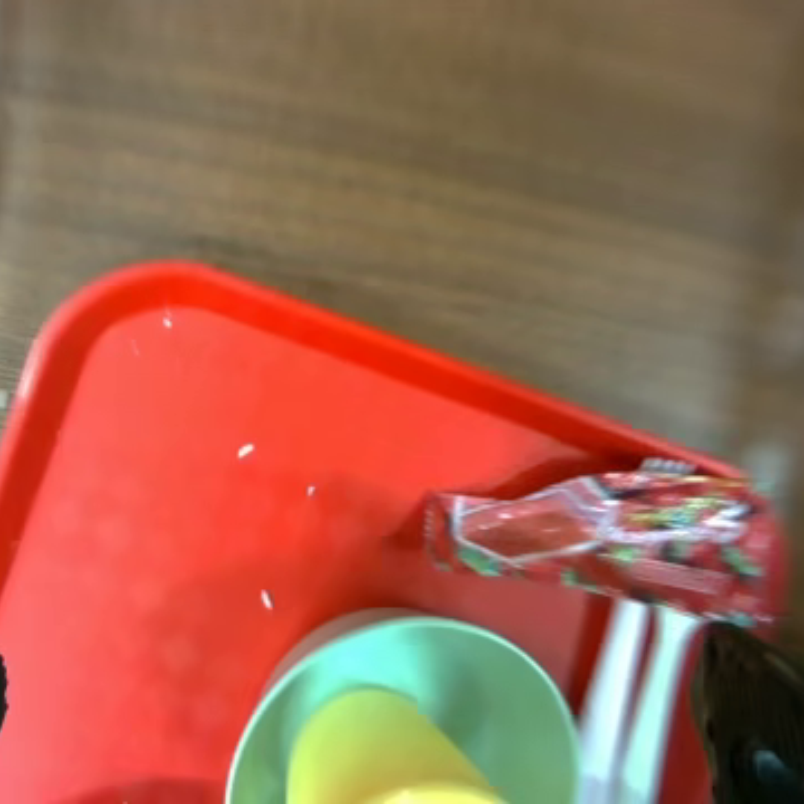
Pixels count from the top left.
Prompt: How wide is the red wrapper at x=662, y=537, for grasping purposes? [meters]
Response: 0.045 meters

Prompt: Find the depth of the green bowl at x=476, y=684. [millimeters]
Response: 263 millimeters

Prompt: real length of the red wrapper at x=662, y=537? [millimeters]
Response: 138 millimeters

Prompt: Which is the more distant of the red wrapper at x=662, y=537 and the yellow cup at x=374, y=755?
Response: the red wrapper

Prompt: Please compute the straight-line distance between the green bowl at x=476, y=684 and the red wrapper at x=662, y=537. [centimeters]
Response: 9.2 centimeters

